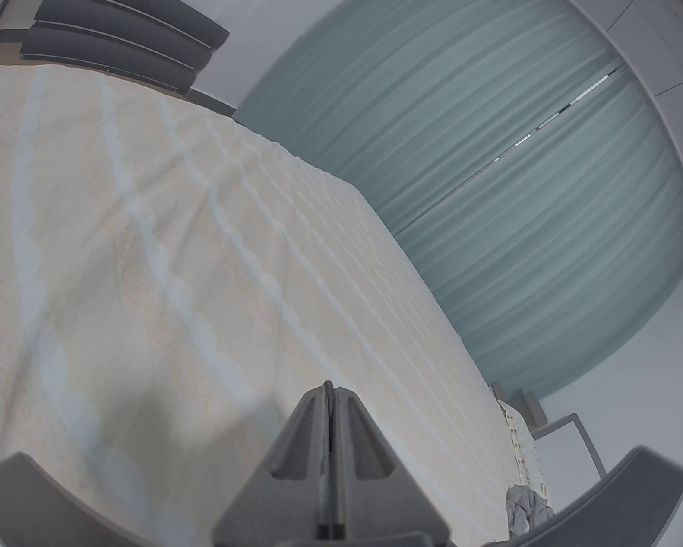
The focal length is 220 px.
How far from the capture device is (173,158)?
0.524 feet

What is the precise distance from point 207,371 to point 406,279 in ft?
2.17

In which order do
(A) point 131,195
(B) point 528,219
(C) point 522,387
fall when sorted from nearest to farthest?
(A) point 131,195 < (B) point 528,219 < (C) point 522,387

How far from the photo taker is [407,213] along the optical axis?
1.29 metres

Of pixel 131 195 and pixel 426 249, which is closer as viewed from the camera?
pixel 131 195

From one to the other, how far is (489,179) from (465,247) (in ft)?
1.39

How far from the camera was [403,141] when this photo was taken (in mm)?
1204

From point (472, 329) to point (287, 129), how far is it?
6.086 ft

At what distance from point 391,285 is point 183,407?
46.0cm

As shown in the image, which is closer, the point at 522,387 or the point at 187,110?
the point at 187,110

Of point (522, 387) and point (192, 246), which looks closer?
point (192, 246)

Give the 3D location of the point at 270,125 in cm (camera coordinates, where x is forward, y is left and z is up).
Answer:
(145.3, 52.5, 111.5)

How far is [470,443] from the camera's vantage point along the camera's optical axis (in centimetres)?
34.7

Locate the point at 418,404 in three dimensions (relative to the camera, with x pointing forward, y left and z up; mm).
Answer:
(268, -106, -175)

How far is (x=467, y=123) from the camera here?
1063mm

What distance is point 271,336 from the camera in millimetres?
149

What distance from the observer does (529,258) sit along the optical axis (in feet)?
3.65

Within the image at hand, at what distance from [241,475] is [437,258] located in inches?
54.22

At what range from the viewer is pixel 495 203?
3.677ft

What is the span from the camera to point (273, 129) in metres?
1.45

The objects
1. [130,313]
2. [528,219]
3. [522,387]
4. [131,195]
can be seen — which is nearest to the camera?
[130,313]

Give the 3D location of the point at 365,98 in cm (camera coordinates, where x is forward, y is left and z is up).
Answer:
(120.7, -16.2, 111.0)

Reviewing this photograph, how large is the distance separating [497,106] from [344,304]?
5.086 ft
